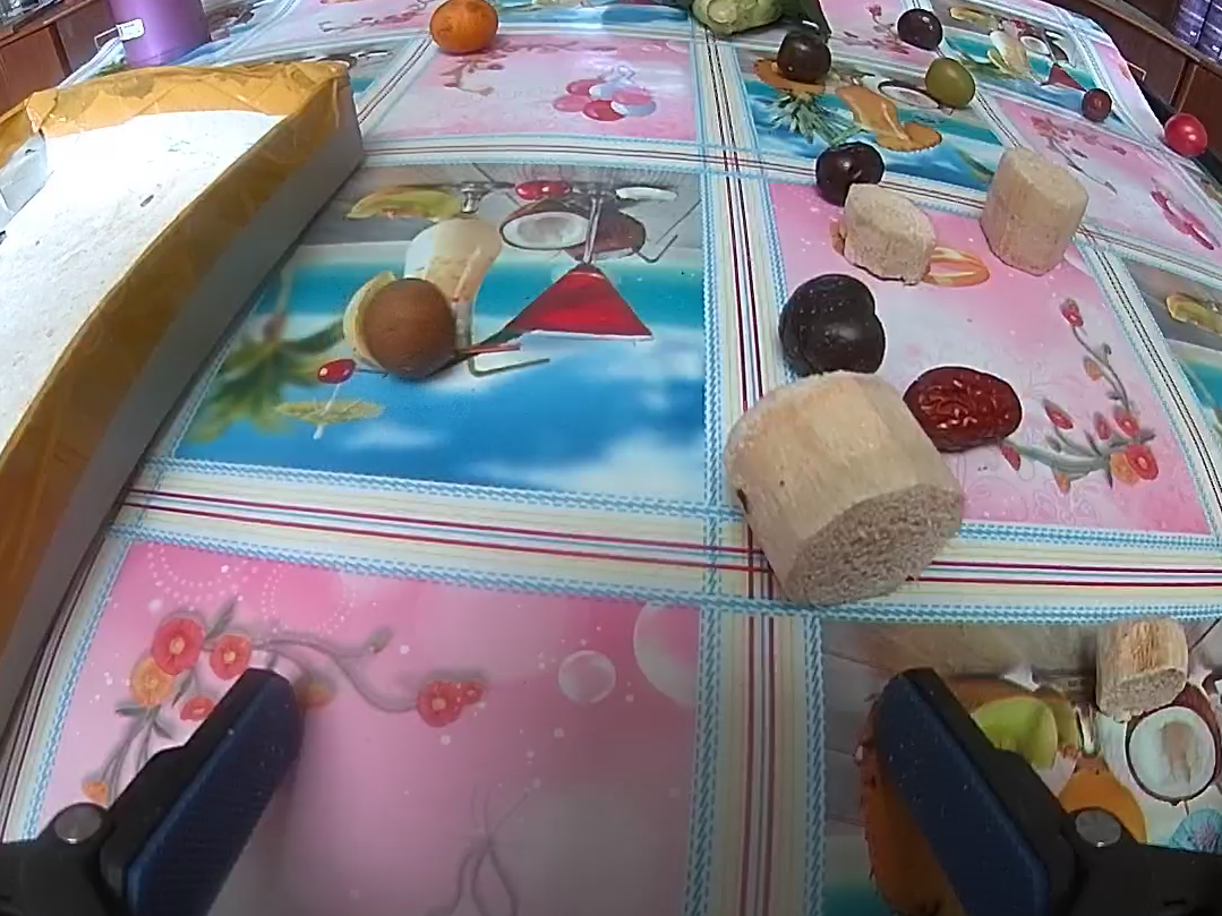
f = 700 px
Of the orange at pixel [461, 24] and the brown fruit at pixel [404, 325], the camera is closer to the brown fruit.
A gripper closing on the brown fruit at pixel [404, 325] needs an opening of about 2.1 cm.
